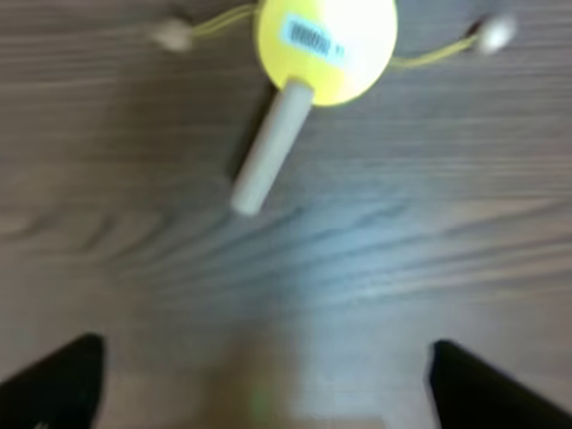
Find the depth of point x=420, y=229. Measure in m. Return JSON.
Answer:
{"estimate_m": 0.188}
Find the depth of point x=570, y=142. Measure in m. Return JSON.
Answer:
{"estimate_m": 0.166}
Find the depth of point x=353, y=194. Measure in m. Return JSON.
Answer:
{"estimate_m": 0.180}
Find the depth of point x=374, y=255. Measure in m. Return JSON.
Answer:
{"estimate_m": 0.196}
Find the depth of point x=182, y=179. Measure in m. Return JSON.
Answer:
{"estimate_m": 0.179}
